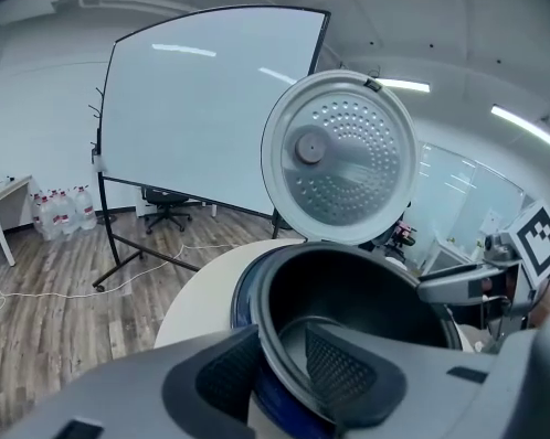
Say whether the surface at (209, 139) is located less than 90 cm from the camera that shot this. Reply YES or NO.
YES
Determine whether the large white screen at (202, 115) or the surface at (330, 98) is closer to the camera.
the surface at (330, 98)
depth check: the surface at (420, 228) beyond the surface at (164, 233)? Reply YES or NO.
YES
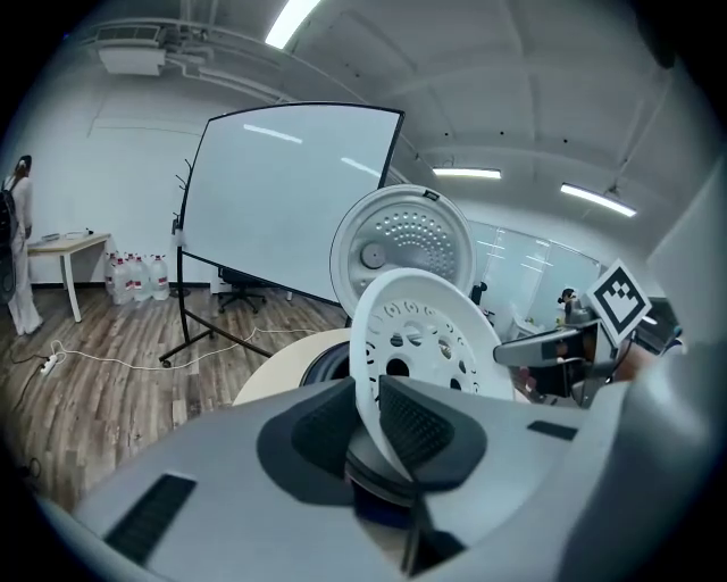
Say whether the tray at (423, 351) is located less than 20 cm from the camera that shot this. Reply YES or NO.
YES
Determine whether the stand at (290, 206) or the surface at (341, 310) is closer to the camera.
the stand at (290, 206)
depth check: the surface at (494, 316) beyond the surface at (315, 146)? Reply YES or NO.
YES
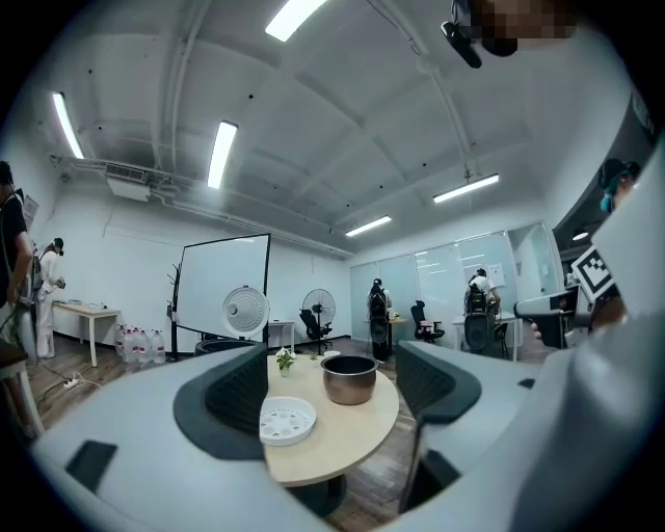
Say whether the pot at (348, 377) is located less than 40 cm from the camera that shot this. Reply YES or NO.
NO
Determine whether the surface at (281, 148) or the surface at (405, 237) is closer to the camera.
the surface at (281, 148)
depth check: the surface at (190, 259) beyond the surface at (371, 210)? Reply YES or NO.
NO
